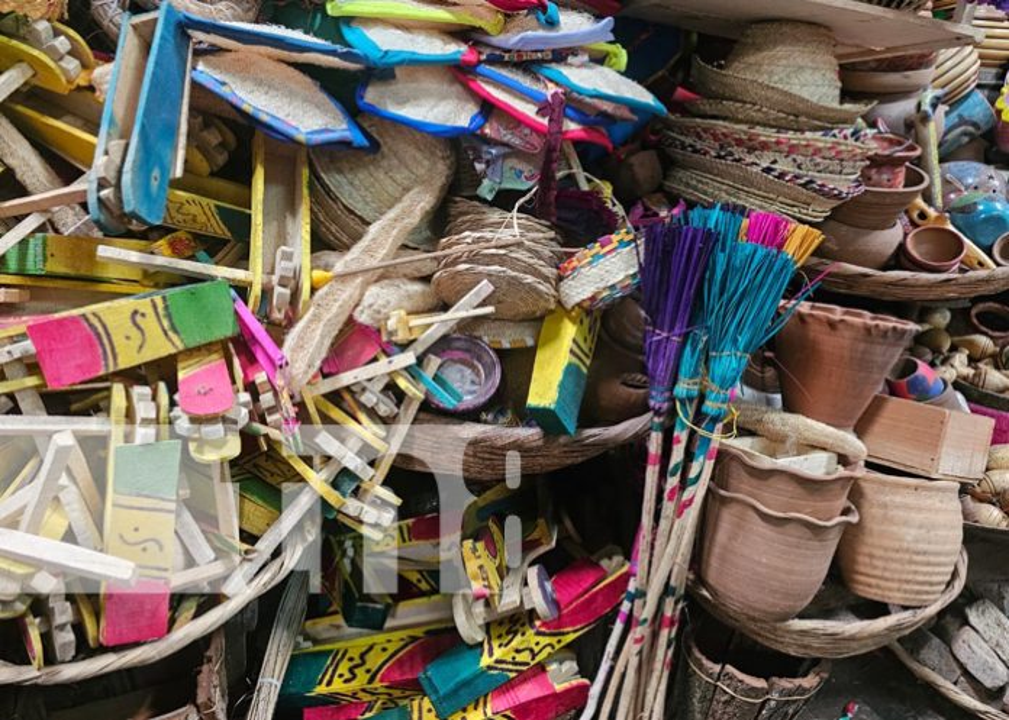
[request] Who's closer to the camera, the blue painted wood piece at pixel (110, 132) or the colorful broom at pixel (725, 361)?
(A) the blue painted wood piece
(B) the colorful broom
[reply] (A)
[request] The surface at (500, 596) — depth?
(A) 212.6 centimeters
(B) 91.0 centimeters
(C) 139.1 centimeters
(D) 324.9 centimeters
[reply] (C)
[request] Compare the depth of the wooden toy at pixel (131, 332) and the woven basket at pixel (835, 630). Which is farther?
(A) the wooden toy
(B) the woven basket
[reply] (B)
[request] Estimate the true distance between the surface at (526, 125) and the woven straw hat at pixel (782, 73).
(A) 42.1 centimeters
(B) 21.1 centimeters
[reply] (A)
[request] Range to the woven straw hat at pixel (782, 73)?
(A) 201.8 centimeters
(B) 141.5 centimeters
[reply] (B)
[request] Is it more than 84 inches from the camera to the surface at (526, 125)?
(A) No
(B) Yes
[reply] (A)
